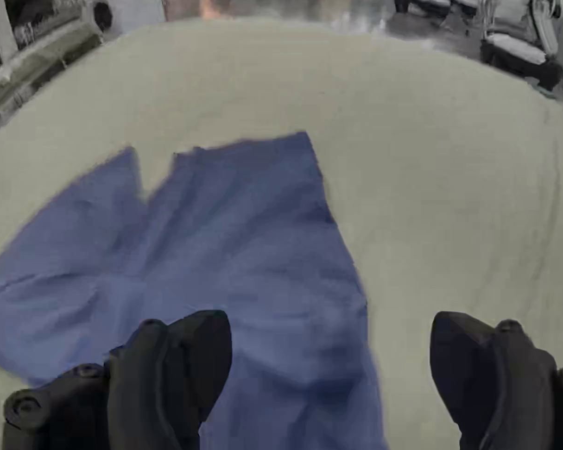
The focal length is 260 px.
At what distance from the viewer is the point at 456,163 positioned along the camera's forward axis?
0.252 meters

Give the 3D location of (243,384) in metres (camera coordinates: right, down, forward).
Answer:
(-0.030, 0.109, 0.161)

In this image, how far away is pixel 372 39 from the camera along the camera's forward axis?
1.613ft

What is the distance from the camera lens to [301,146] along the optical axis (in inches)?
11.07

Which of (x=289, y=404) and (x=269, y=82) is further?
(x=269, y=82)

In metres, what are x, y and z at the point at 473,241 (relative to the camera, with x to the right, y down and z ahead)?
(0.174, 0.019, 0.197)

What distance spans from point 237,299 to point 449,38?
9.819ft

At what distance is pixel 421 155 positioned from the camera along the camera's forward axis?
26.2 centimetres

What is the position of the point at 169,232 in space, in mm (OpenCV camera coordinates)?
(-103, 8, 231)

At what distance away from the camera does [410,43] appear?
48.9 centimetres

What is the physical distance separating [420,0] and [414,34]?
78.3 cm

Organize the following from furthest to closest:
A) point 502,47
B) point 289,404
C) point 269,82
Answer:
1. point 502,47
2. point 269,82
3. point 289,404

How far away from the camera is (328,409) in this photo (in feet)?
0.479

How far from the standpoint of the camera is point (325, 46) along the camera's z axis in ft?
1.525

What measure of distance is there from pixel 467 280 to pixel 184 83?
49.3 centimetres

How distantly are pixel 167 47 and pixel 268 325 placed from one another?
70.4 cm

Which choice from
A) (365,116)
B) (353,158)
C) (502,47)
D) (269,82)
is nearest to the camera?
(353,158)

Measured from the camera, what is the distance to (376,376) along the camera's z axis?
0.502 feet

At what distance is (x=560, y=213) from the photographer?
0.195 metres

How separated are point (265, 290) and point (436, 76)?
0.482 metres

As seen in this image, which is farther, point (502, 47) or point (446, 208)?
point (502, 47)

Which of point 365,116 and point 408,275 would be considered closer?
point 408,275

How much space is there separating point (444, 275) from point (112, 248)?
29.9 centimetres
